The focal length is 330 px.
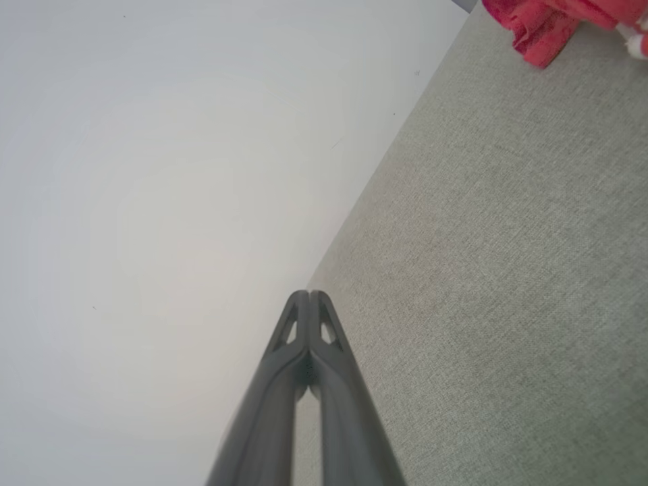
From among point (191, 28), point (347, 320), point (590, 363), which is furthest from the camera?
point (191, 28)

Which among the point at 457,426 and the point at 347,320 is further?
the point at 347,320

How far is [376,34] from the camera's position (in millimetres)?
471

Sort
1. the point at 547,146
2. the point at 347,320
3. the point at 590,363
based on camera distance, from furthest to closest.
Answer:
the point at 347,320, the point at 547,146, the point at 590,363

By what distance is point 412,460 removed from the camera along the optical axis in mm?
193

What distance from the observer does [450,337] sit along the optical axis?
7.74 inches

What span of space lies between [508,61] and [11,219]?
612 mm

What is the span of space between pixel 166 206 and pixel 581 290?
483 mm

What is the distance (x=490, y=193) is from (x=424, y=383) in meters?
0.122

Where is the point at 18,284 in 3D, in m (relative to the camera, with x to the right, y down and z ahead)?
(-0.459, 0.063, 0.462)

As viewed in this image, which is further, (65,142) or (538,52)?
(65,142)

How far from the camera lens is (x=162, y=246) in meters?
0.493

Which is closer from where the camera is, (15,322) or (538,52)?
(538,52)

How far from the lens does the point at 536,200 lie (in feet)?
0.582

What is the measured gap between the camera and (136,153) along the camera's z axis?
0.450 metres

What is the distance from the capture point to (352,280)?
0.329m

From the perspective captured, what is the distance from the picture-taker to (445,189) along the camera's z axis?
0.247 meters

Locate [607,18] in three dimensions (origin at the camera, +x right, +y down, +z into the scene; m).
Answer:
(0.126, -0.100, 0.146)

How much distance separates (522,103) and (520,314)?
0.134 meters

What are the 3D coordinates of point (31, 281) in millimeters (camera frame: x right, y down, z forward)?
(-441, 59, 466)

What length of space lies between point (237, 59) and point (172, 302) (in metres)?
0.377

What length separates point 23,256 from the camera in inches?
17.81

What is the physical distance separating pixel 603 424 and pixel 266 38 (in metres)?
0.504
